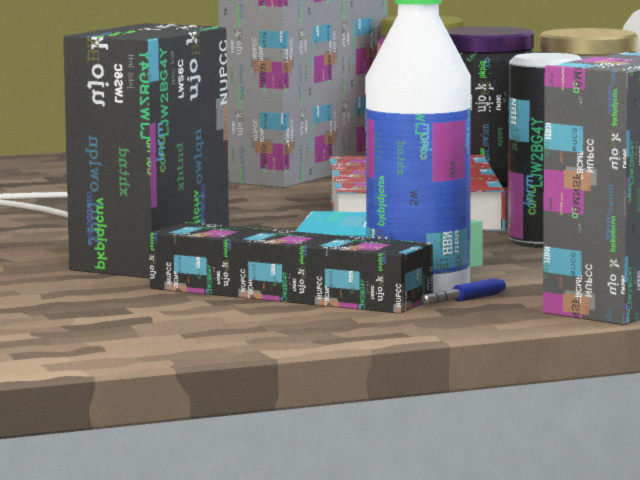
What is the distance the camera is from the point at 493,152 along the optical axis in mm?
2069

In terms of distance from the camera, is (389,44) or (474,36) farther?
(474,36)

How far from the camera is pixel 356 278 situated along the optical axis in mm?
1604

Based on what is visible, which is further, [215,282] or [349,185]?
[349,185]

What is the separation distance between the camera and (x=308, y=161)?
6.937 ft

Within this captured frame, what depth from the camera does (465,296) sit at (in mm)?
1626

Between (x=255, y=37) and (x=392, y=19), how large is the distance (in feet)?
0.459

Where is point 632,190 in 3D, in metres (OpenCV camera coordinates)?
(0.189, -0.030, 1.546)

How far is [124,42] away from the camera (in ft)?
5.549

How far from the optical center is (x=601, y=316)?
1565 mm

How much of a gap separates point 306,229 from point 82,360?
30.3cm

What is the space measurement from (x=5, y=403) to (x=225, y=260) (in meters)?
0.272

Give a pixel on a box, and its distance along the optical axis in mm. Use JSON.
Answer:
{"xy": [143, 139], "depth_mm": 1696}

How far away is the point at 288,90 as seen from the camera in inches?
81.85

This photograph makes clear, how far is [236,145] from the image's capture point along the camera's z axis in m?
2.105

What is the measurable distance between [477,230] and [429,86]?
158mm

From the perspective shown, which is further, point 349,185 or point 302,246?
point 349,185

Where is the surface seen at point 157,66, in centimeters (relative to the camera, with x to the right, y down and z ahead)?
(-10.8, -11.5, 169.5)
